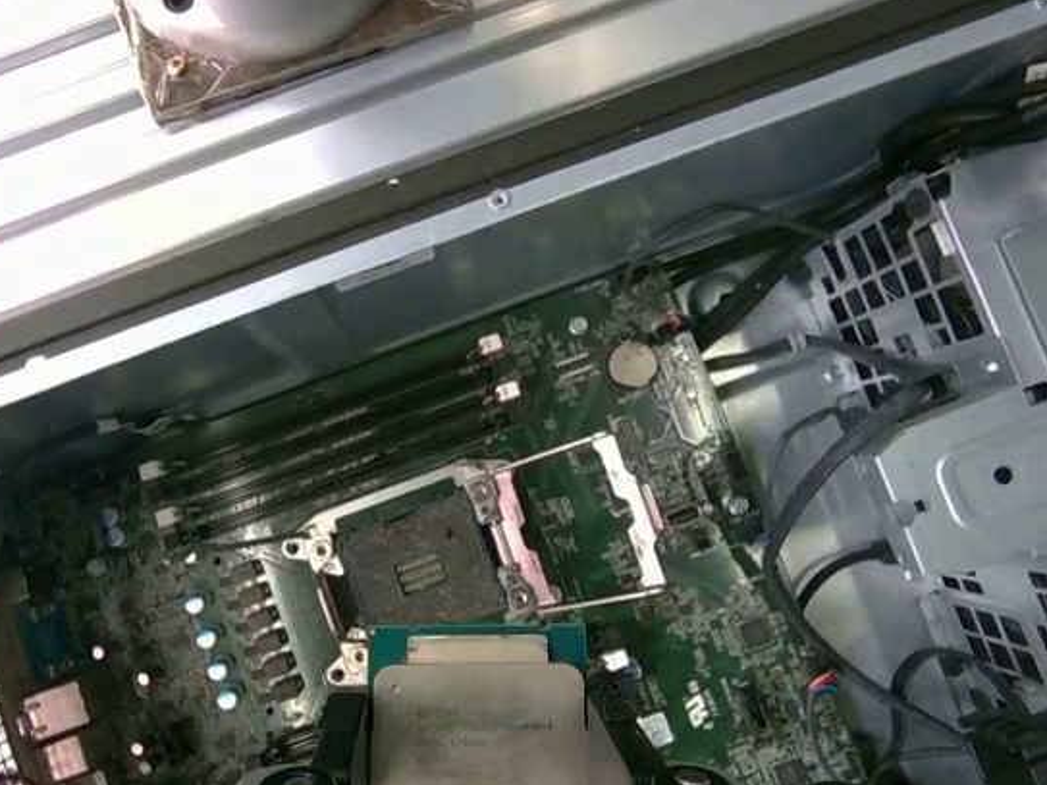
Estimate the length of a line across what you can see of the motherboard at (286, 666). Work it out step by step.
Actual size ≈ 30.4 cm
Edges: (26, 746), (760, 522)
Apparent size = √((760 - 26)² + (746 - 522)²) = 767 px
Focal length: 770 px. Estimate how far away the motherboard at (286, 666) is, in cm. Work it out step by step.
Depth = focal length · actual size / apparent size = 770 · 30.4 / 767 = 30.5 cm
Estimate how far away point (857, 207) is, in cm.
29.7
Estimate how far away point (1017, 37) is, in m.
0.182
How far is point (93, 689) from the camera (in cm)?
30.4
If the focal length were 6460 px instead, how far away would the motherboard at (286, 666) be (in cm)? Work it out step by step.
Depth = focal length · actual size / apparent size = 6460 · 30.4 / 767 = 256.0 cm
